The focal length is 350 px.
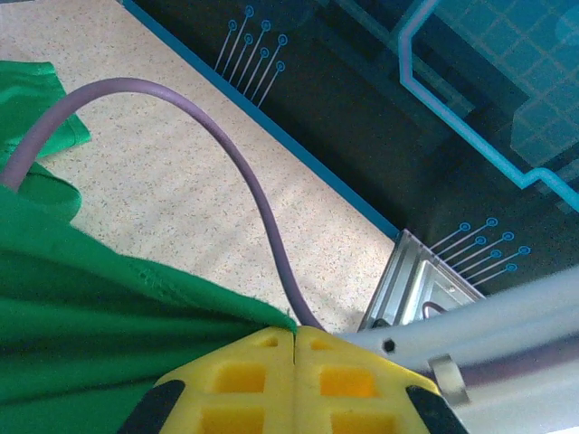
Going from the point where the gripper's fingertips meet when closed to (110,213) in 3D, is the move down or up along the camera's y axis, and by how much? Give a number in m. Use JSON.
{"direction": "up", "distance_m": 0.037}

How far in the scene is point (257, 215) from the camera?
1.719ft

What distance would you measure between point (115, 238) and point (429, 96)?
0.477m

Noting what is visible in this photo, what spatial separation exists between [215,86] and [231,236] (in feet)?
1.048

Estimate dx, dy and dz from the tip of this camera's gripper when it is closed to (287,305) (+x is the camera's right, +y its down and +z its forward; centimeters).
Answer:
(-0.4, 8.3, 37.5)

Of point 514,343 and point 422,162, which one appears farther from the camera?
point 422,162

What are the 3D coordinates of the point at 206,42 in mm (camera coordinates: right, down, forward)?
(-154, -324, 653)

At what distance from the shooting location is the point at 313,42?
56.1 centimetres

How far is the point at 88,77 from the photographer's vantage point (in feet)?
1.681

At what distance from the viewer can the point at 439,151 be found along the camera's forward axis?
56.6 cm

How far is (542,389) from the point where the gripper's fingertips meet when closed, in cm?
9.0

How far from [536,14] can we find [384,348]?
0.484 meters

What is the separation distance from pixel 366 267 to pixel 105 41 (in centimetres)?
56.4

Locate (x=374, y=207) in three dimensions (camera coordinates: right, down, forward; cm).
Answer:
(16.4, -1.7, 68.1)

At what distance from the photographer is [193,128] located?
0.557m

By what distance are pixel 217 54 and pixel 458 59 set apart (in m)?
0.416

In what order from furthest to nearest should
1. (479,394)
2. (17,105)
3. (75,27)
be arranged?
1. (75,27)
2. (17,105)
3. (479,394)

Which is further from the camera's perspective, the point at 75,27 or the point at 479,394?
the point at 75,27

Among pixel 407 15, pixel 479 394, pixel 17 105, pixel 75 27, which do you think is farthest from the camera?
pixel 75 27

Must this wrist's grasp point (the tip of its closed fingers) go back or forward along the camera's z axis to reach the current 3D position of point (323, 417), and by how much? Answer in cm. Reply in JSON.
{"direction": "back", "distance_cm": 3.8}

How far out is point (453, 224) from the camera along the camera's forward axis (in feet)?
2.054

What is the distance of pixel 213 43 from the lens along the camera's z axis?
2.122ft

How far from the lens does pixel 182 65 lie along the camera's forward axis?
0.628m

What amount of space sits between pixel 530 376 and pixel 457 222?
0.549m

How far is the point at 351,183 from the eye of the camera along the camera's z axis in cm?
67.7

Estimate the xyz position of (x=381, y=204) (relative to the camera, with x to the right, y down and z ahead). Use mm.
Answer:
(175, -22, 673)

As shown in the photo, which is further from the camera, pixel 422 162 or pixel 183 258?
pixel 422 162
